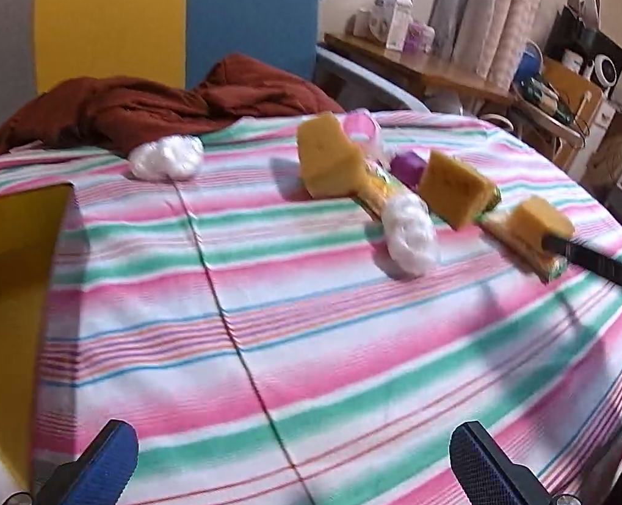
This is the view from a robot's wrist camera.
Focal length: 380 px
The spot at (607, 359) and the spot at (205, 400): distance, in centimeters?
Somewhere around 34.1 cm.
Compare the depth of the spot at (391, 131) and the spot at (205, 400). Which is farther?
The spot at (391, 131) lies farther out.
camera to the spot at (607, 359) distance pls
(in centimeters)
Estimated at 25.8 cm.
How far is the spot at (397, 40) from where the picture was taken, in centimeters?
The camera is 113.8 cm from the spot at (397, 40).
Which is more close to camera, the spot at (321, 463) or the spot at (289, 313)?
It looks like the spot at (321, 463) is nearer.
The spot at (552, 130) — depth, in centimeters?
Roughly 141.7 cm.
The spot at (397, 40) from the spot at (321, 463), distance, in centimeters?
It comes to 133.0 cm.
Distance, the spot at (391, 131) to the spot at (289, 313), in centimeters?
roughly 39.5 cm
